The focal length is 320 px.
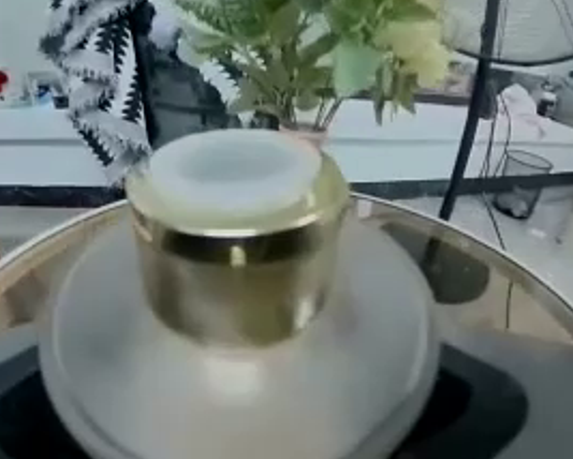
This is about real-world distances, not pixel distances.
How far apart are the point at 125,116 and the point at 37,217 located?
816mm

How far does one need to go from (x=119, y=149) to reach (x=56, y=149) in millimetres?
623

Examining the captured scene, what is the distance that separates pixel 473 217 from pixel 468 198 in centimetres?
16.5

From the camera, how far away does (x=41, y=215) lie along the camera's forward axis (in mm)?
1013

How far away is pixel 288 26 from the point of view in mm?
187

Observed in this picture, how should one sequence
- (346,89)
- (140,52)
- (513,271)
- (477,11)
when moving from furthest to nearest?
(477,11)
(140,52)
(513,271)
(346,89)

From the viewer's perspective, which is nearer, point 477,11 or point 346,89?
point 346,89

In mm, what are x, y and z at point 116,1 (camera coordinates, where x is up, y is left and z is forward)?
(387, 285, 416)

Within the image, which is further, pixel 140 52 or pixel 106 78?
pixel 140 52

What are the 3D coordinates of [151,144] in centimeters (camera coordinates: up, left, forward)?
(17.0, 27.7, 61.3)

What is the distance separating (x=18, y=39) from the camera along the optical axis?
0.81 metres

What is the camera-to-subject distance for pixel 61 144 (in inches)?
36.66

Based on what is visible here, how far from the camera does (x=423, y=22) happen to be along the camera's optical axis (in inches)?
6.99

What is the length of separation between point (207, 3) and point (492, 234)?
1483 mm

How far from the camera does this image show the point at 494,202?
1.52 m

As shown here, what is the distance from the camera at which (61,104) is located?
897mm

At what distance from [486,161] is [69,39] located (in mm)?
1691

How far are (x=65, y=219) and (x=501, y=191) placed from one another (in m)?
1.97

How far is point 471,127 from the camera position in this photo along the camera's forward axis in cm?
85.6

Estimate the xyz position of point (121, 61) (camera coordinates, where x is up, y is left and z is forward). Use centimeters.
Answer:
(29.0, 28.7, 46.8)

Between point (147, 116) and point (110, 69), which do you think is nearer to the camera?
point (110, 69)

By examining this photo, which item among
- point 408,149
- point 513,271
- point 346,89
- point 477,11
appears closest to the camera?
point 346,89

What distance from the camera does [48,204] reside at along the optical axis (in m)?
1.04
